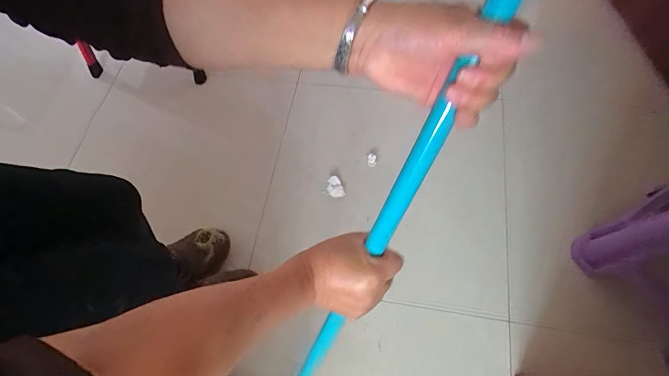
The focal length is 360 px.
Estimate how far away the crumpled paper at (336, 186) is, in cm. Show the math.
Edge pixels: (335, 175), (335, 198)
Physical size ~ 6.0 cm
Size in pixels = 198 - 175 = 23 px
Depth = focal length * physical size / size in pixels = 360 * 6.0 / 23 = 93.9 cm
